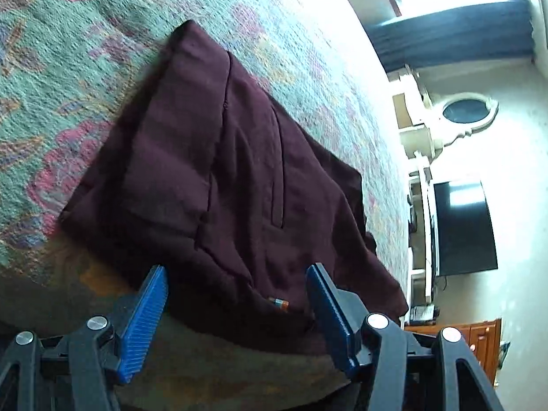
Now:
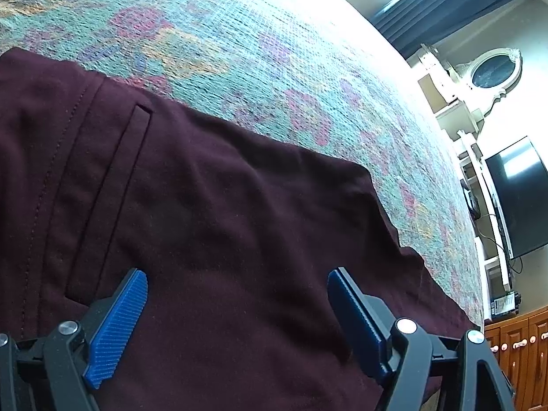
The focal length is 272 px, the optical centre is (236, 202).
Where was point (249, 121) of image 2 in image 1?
[305, 125]
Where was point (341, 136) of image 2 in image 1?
[343, 145]
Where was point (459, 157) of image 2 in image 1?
[410, 175]
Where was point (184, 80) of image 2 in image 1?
[277, 86]
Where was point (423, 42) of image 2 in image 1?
[409, 63]
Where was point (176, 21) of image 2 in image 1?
[266, 27]
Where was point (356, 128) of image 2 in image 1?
[350, 140]
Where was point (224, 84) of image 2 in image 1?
[294, 94]
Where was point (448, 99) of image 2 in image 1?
[415, 121]
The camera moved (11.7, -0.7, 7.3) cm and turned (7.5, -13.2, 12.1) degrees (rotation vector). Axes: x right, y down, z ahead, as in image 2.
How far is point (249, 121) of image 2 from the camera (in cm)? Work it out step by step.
Same point in image 1: (305, 125)
Lens distortion: small
Without the rotation = (305, 125) rotated by (-7.5, 13.2, -12.1) degrees = (358, 137)
Parallax in x = 358 − 249 = 109 px
Pixels from centre = 358 − 236 = 122 px
Depth = (focal length × move right − pixels from centre × move ahead) / parallax = (272 × 11.7 − 122 × 7.3) / 109 = (3182.4 − 890.6) / 109 = 2291.8 / 109 = 21.0 cm
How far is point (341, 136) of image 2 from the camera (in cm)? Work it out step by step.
Same point in image 1: (343, 145)
Lens distortion: too large to triangulate
Depth by eye ≈ 28.0 cm
